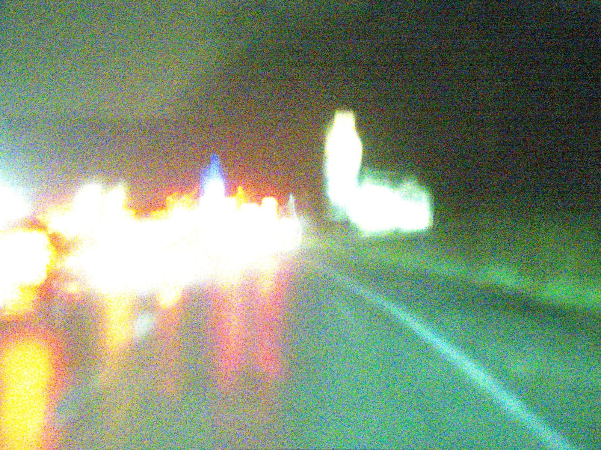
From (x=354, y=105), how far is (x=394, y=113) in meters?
1.32

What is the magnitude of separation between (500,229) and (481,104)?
95.1ft

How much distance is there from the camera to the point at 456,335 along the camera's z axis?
1473cm

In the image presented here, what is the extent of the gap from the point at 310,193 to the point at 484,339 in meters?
27.3

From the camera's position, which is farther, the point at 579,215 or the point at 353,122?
the point at 353,122

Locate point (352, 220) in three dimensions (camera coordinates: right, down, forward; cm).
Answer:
(158, -13, 3907)

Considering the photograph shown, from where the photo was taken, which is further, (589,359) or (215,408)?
(589,359)

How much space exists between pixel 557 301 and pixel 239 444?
54.4 ft

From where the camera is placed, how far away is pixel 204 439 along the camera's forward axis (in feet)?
27.9

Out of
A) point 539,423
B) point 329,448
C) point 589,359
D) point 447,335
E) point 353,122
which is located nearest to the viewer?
point 329,448

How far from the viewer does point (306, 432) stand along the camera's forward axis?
8611 mm

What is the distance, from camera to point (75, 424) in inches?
357

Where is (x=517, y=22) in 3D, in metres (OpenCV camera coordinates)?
(7.30, -6.78, 43.25)

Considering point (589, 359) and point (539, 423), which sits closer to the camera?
point (539, 423)

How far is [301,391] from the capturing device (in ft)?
35.0

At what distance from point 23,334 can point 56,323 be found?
1.38 feet

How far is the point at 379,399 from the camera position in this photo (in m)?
10.2

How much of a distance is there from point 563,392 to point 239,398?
2702 mm

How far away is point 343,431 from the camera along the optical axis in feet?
29.5

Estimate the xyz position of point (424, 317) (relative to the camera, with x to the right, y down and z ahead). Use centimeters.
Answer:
(170, 126, 1765)

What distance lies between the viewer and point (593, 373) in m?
12.2

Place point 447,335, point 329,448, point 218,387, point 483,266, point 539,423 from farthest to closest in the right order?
point 483,266
point 447,335
point 218,387
point 539,423
point 329,448

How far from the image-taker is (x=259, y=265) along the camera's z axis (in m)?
38.2
